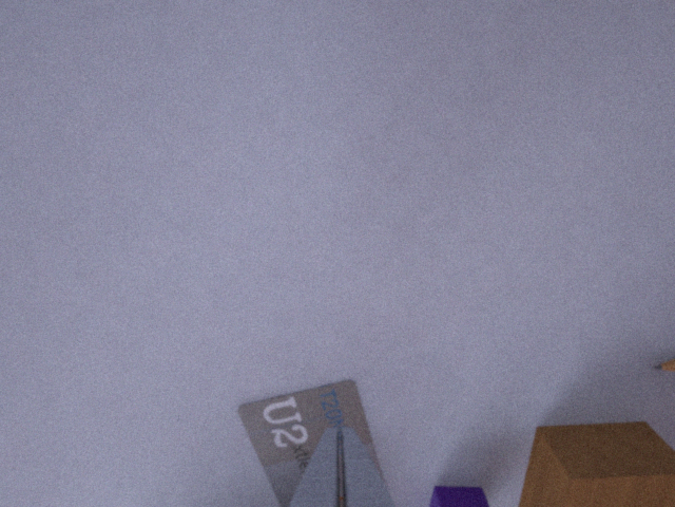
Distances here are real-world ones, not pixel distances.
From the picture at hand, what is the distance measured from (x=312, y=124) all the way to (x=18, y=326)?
139mm

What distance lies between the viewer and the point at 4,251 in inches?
5.76

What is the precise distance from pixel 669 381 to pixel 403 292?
0.135 meters

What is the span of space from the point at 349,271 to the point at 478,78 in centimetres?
8.0

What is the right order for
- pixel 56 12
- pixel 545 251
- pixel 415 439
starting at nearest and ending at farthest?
pixel 56 12
pixel 545 251
pixel 415 439

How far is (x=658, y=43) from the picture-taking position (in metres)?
0.130

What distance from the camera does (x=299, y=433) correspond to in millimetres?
184

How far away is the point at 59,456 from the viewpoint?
0.184m

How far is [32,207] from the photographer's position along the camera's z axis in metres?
0.141

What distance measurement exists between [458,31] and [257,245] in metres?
0.098

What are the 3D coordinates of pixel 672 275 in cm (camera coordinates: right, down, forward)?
(13.6, 0.9, 16.3)

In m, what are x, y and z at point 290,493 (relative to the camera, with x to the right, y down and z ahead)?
(-0.023, 0.119, 0.199)

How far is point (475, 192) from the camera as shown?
14.6 cm

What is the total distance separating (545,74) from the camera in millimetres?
132

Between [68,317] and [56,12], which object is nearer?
[56,12]

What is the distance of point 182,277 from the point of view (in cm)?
15.3

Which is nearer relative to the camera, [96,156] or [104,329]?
[96,156]
